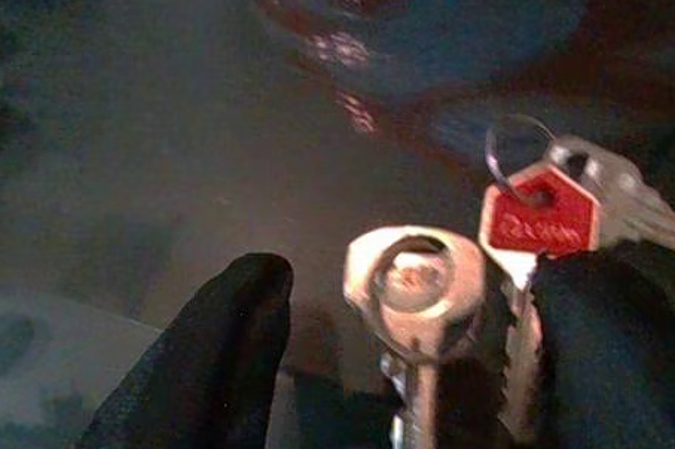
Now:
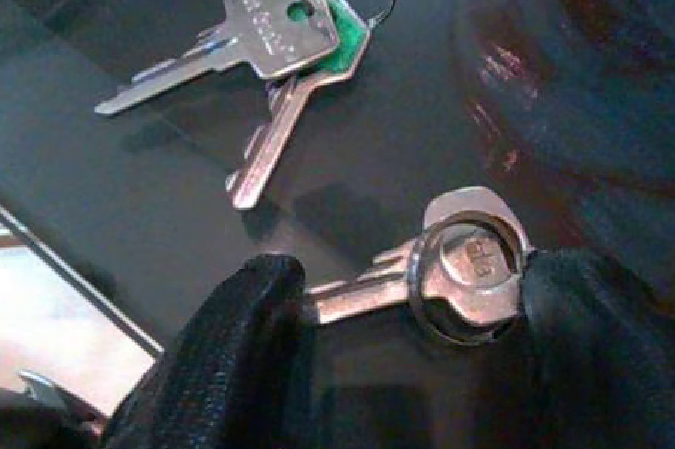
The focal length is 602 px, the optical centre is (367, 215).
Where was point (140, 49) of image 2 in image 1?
out of view
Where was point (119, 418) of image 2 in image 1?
on the gripper
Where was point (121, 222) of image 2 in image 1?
out of view
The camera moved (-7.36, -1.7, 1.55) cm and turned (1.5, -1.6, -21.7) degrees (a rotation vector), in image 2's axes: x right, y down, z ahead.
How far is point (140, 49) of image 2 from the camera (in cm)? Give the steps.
In image 1: out of view, so can't triangulate
Depth by eye ≈ 13.1 cm
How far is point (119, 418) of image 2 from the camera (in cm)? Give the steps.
In image 1: it moves with the camera, so can't triangulate
Depth by eye ≈ 6.8 cm
